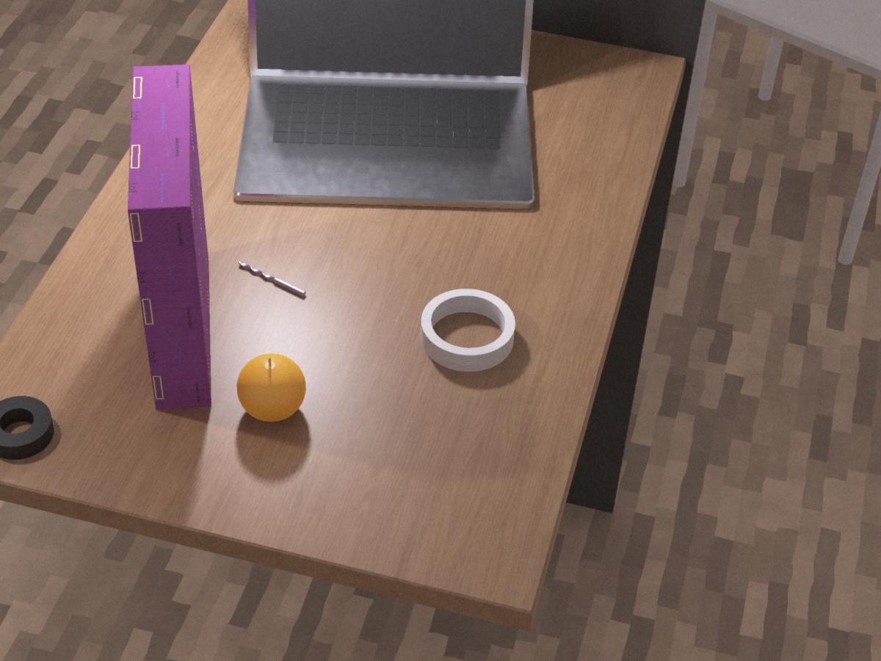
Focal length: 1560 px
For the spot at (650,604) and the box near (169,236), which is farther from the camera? The spot at (650,604).
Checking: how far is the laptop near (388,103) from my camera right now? 1.87 m.
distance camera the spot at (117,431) 1.51 m.
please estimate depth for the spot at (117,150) 3.26 m.
